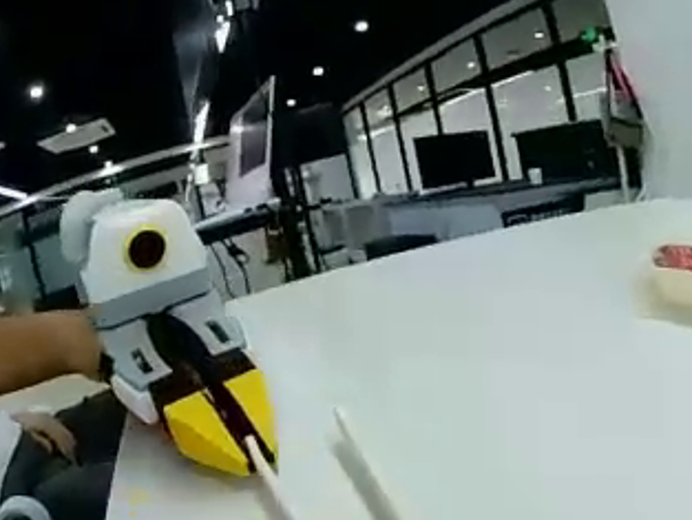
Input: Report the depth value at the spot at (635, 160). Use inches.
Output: 93.4 inches
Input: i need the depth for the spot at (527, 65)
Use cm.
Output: 377.5 centimeters
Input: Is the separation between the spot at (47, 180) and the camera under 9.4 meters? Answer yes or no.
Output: yes
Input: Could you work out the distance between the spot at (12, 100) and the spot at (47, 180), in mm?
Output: 1560 millimeters
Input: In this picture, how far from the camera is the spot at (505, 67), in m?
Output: 4.000 meters
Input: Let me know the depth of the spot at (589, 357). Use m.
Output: 0.250 meters
